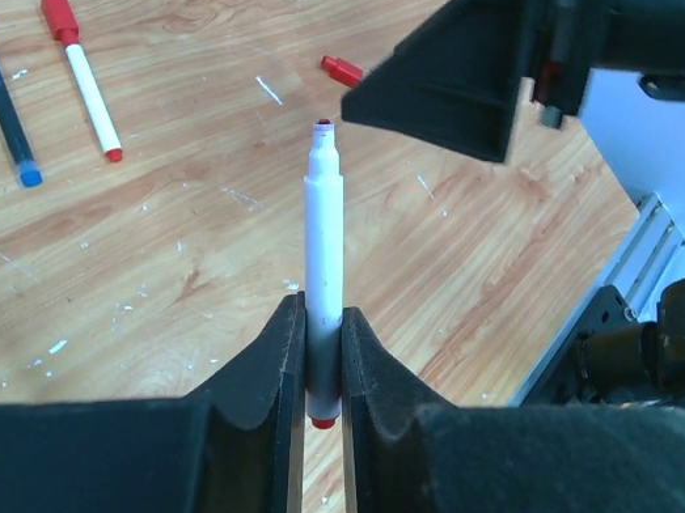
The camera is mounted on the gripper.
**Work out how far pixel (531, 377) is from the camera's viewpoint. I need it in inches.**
Maybe 16.6 inches.

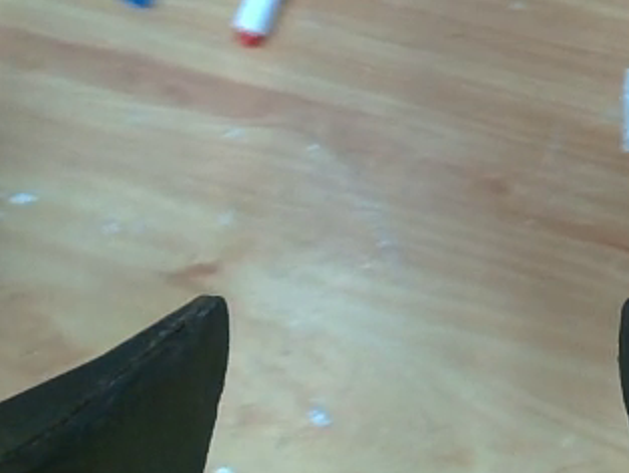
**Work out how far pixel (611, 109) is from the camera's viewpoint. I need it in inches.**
Maybe 9.1 inches.

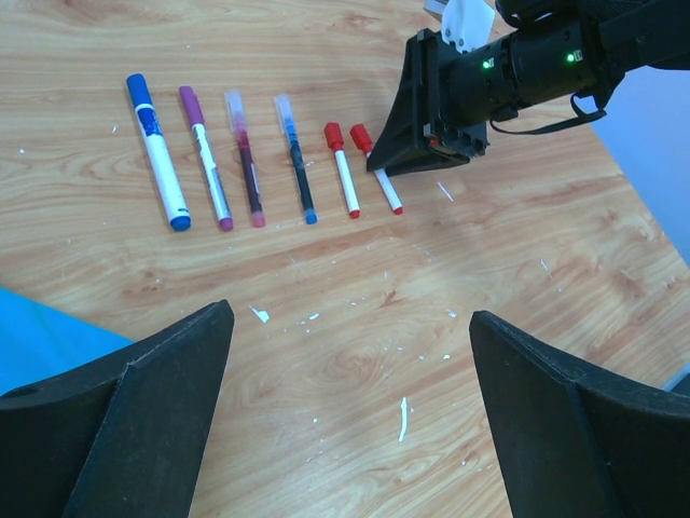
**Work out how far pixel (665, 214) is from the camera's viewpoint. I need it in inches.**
Maybe 26.3 inches.

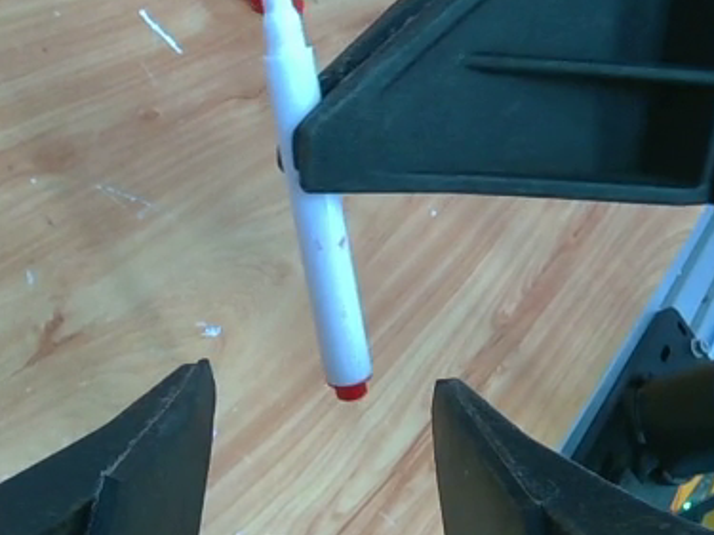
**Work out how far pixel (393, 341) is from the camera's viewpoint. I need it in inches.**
Maybe 14.4 inches.

